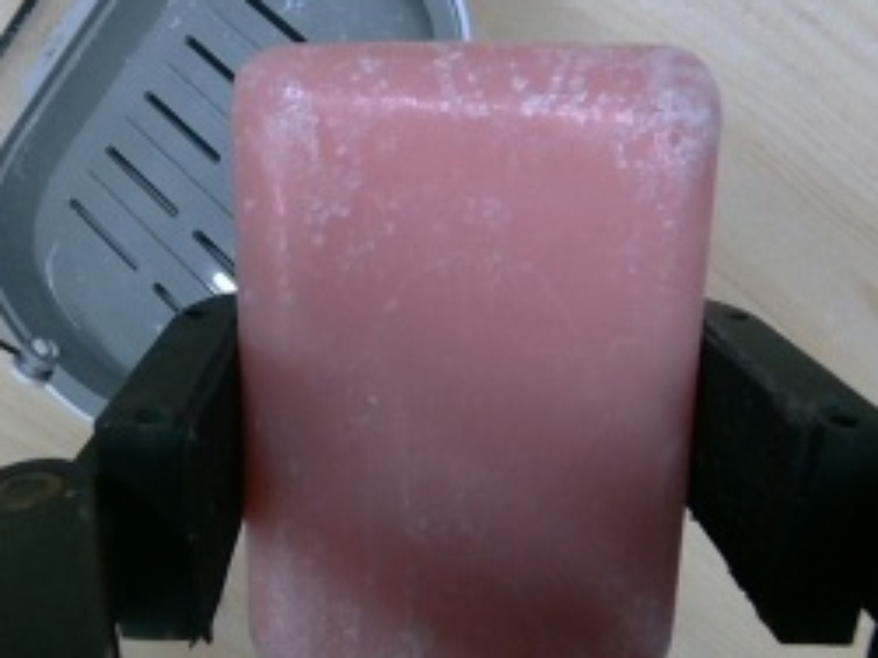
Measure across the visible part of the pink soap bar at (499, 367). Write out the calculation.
True size ~ 4.9 cm
Edges: (243, 367), (694, 367)
Apparent size = 694 - 243 = 451 px
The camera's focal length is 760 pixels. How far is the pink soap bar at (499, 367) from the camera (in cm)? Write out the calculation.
Distance from the camera = focal length * true size / apparent size = 760 * 4.9 / 451 = 8.3 cm
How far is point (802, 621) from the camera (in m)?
0.075
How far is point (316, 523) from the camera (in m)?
0.086
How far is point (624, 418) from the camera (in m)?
0.082
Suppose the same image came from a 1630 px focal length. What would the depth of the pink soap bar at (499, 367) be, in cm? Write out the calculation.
Distance from the camera = focal length * true size / apparent size = 1630 * 4.9 / 451 = 17.7 cm
